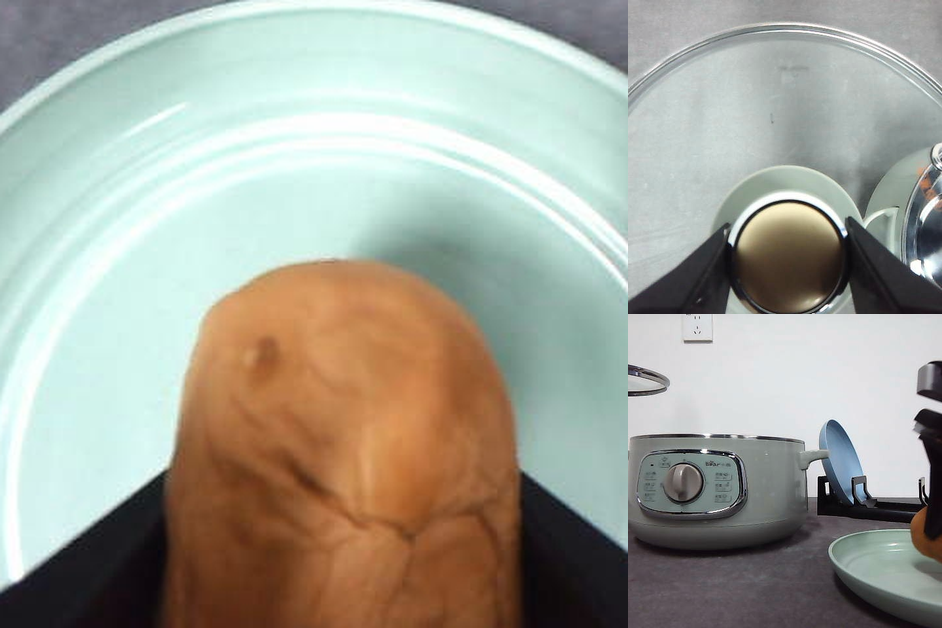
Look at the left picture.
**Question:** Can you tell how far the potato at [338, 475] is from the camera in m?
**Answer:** 0.093 m

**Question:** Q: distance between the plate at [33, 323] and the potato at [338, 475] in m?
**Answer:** 0.101 m

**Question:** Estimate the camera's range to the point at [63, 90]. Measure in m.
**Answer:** 0.157 m

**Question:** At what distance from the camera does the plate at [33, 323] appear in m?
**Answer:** 0.169 m

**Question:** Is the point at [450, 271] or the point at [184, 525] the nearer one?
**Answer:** The point at [184, 525]

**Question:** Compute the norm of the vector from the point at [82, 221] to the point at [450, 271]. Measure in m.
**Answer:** 0.079 m

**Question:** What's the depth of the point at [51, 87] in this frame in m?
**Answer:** 0.156 m

